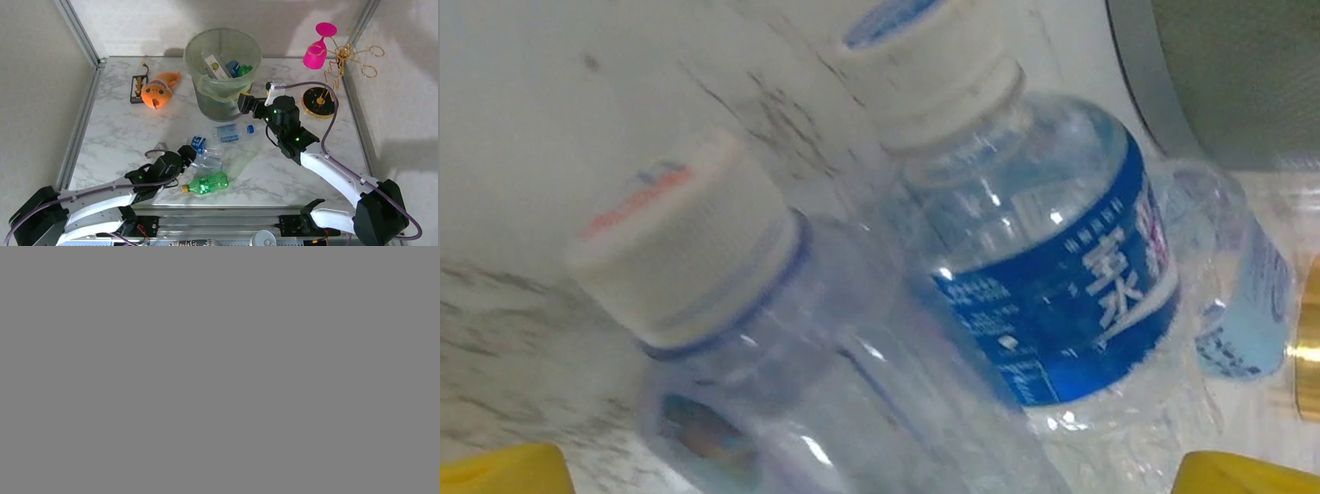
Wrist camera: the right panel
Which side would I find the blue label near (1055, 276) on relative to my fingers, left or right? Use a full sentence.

To bring the tool in line with the blue label near (1055, 276), nudge it right.

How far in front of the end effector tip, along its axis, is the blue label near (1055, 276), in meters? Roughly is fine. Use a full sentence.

The along-axis distance from the fingertips to the blue label near (1055, 276) works out to 0.04 m.

